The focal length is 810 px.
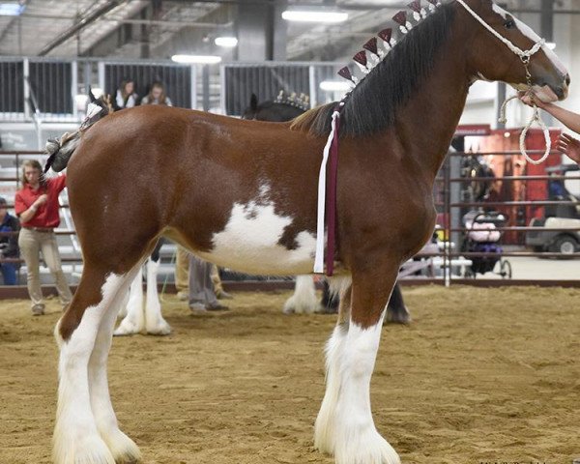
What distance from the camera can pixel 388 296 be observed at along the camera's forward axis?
3.70 m

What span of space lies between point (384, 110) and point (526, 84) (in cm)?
70

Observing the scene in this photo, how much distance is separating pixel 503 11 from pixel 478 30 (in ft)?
0.50

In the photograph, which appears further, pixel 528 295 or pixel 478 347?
pixel 528 295

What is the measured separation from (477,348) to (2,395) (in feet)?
12.5

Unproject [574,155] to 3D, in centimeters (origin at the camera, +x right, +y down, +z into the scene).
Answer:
(152, -41, 429)

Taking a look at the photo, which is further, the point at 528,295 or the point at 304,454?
the point at 528,295

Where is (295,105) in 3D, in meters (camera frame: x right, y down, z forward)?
(0.06, -1.32, 8.45)

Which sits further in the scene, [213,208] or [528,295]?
[528,295]

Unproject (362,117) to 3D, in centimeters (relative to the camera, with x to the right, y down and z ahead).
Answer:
(35, -55, 383)

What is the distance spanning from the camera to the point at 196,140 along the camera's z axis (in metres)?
3.73

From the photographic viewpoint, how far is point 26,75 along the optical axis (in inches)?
540

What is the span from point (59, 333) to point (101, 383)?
371mm

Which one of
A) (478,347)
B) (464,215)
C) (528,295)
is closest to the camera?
(478,347)

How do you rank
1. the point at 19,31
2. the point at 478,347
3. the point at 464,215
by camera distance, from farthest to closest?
the point at 19,31
the point at 464,215
the point at 478,347

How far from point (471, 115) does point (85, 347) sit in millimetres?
24397

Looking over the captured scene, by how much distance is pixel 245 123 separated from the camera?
3883 millimetres

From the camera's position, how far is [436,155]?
3.90m

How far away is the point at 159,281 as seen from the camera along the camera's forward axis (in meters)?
12.0

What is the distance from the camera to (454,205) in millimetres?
11227

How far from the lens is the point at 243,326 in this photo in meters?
8.09

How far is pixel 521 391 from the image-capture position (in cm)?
516

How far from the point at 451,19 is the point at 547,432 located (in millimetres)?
2134
